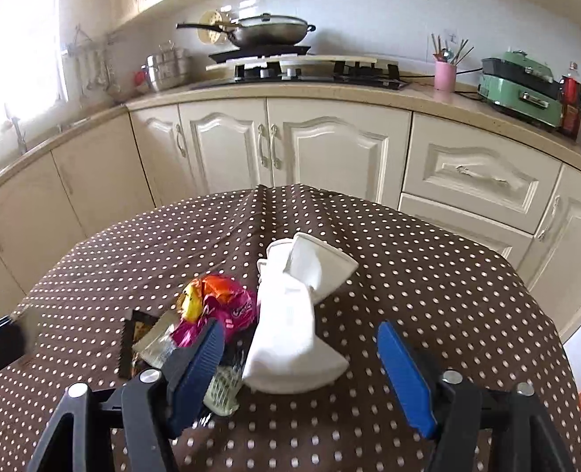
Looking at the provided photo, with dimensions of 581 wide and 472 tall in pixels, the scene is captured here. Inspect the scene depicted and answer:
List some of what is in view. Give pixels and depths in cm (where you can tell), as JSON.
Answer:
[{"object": "green appliance", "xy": [521, 84]}, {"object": "dark wrapper", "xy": [138, 336], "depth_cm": 15.8}, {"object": "pink wrapper", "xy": [221, 307], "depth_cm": 15.4}, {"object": "white bucket", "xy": [287, 332], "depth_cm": 11.5}]

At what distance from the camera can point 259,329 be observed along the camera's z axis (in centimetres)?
12.2

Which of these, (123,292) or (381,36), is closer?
(123,292)

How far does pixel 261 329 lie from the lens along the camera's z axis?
0.12m

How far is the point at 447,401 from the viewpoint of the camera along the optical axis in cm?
5.9

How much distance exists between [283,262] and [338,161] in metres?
0.63

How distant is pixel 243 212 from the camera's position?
29.0 cm

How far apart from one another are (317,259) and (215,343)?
7.0cm

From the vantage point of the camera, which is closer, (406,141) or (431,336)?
(431,336)

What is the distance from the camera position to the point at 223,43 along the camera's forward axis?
1179 mm

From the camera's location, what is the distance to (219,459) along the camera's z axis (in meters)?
0.11

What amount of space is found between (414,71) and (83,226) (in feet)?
5.17

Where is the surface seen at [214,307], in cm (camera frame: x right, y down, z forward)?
(-4.5, 4.2, 15.2)

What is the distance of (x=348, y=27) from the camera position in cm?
89.3

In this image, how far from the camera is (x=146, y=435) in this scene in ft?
0.15

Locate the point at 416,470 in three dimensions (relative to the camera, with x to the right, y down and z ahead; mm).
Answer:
(67, 124, 92)

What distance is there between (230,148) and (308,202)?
0.69 metres

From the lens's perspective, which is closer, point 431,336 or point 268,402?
point 268,402
